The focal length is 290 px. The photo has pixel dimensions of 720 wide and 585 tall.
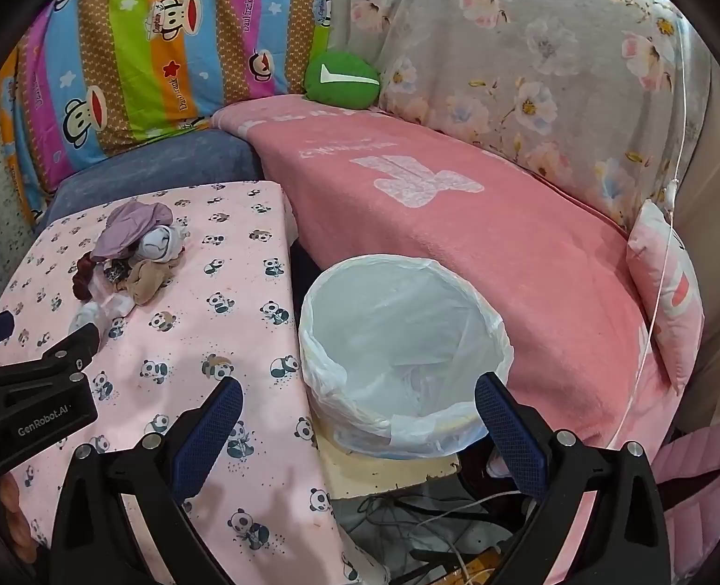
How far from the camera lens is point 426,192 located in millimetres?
513

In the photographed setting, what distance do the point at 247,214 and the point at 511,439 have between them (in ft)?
1.604

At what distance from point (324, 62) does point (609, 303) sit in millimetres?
1366

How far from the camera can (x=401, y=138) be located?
2.562 ft

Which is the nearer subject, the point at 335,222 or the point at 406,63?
the point at 335,222

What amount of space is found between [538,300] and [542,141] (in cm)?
69.4

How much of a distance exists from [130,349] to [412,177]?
0.566 meters

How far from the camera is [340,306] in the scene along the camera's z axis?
413mm

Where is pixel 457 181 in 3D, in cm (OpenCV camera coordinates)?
(21.9, -25.1, 59.0)

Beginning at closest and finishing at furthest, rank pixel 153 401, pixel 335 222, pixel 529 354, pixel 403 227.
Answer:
pixel 153 401
pixel 529 354
pixel 403 227
pixel 335 222

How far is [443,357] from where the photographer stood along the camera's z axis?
445 millimetres

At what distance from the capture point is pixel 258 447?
0.694 feet

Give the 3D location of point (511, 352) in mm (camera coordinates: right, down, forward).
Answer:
(178, 69, 301)

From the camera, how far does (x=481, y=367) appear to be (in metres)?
0.342

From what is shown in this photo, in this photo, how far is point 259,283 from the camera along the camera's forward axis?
349 millimetres

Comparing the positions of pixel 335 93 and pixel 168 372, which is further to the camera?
pixel 335 93

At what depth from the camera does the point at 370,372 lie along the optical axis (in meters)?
0.491

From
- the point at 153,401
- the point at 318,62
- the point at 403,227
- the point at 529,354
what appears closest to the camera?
the point at 153,401

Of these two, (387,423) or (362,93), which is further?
(362,93)

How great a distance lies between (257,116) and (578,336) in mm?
1076

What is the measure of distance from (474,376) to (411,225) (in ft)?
0.791

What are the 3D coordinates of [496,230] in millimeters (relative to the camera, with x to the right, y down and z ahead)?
(240, -111, 460)

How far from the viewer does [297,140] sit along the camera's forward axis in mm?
647
